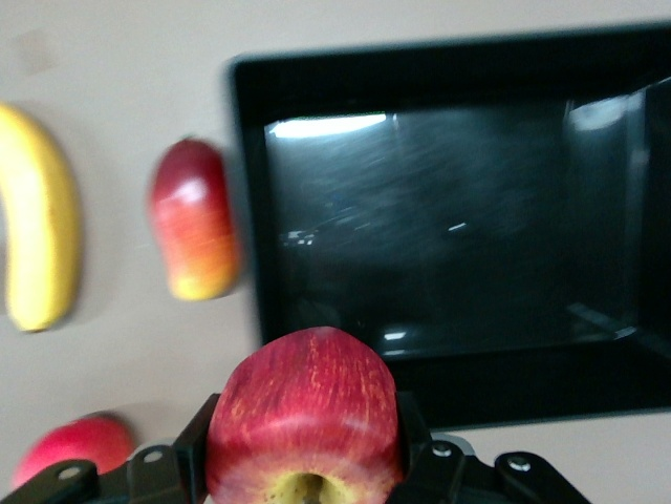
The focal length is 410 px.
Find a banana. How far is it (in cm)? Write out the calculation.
Location: (38, 191)
Edge pixels: (35, 122), (46, 328)
Apparent size = sqrt((46 - 35)^2 + (328 - 122)^2) = 206 px
True size: about 16.2 cm
Distance = focal length * true size / apparent size = 410 * 16.2 / 206 = 32.2 cm
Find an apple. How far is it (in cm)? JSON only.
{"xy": [304, 431], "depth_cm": 11.0}
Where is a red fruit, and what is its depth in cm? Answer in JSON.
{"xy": [101, 440], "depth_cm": 32.4}
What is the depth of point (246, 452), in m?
0.110
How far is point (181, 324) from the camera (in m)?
0.352
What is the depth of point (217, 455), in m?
0.117
